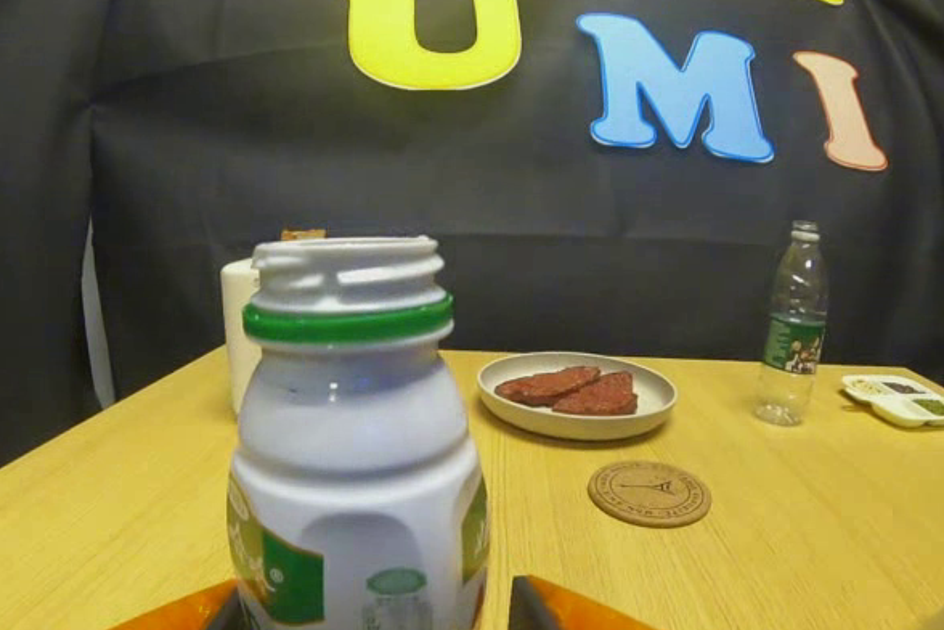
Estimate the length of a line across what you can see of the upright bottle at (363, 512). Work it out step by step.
Real span ≈ 5.5 cm
Edges: (227, 515), (487, 510)
Span in pixels = √((487 - 227)² + (515 - 510)²) = 260 px
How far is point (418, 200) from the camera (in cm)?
70.9
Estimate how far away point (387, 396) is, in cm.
9.6
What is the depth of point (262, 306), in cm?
9.4
